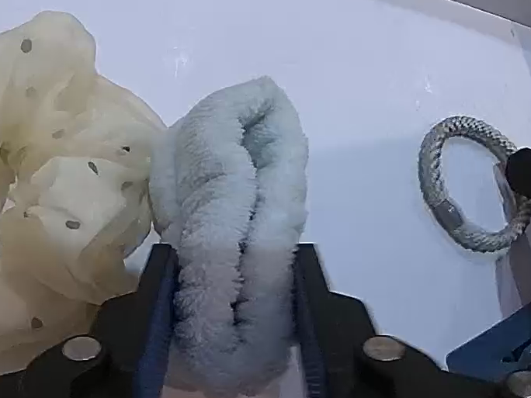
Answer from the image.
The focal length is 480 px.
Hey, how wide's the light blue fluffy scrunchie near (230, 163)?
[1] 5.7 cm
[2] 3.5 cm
[2] 3.5 cm
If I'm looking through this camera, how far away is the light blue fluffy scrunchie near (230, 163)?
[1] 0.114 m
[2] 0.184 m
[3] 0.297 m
[1] 0.114 m
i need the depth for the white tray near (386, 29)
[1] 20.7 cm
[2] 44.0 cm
[1] 20.7 cm
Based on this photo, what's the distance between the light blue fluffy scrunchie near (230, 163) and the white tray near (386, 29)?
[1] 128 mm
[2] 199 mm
[1] 128 mm
